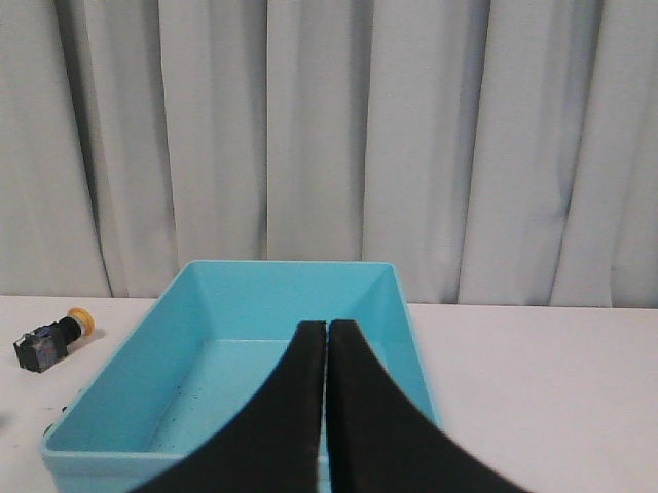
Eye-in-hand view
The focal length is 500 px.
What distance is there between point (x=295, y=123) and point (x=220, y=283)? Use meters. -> 0.210m
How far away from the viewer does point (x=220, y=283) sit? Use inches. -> 22.8in
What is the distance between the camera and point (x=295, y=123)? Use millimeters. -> 608mm
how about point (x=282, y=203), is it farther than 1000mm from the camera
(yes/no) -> no
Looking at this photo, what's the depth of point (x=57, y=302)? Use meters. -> 0.700m
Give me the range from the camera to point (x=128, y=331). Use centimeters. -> 63.1cm
